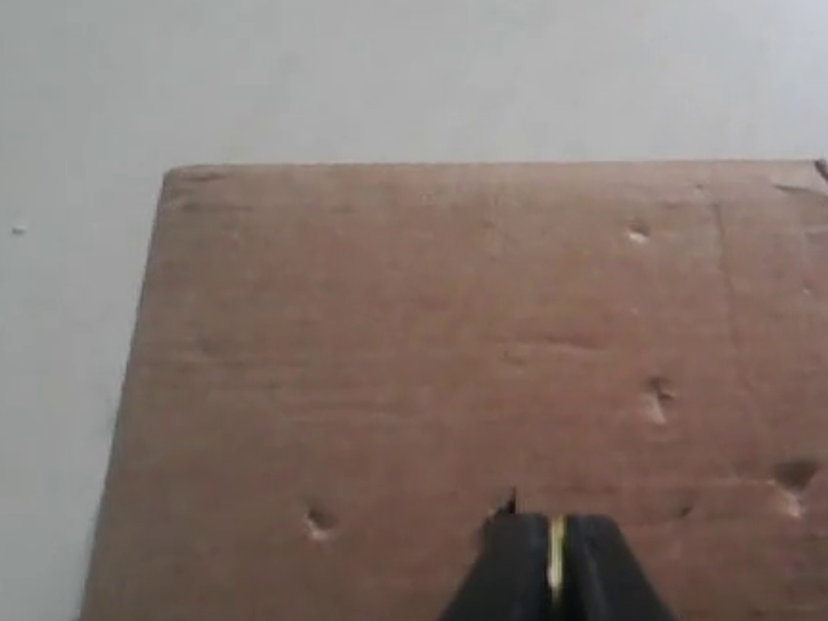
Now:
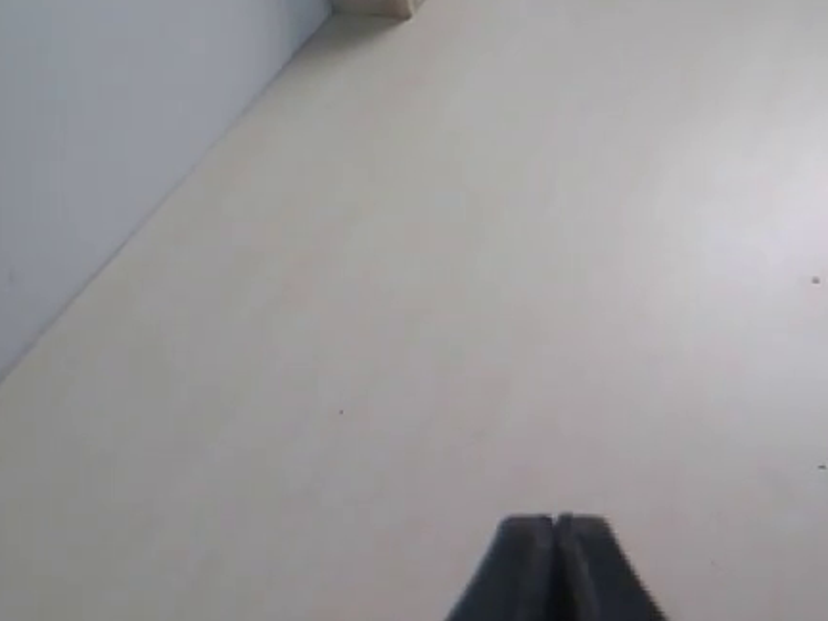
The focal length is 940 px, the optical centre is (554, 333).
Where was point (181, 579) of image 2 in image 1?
[231, 97]
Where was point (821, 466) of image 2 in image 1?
out of view
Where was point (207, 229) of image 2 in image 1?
out of view
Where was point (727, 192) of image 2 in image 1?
out of view
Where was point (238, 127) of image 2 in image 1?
out of view
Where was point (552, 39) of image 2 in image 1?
out of view
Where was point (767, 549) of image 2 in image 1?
out of view
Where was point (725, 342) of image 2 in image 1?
out of view
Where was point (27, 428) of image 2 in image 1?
out of view
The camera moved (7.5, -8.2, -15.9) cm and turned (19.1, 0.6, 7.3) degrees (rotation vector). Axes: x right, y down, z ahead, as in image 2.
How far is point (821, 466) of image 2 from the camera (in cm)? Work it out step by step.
Match in image 1: out of view, so can't triangulate
Depth ≈ 49.4 cm
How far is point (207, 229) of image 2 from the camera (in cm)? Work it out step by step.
Match in image 1: out of view, so can't triangulate
Depth ≈ 67.6 cm
